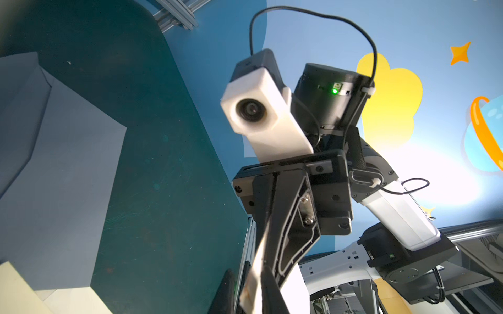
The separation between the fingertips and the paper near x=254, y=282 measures 0.8 centimeters.
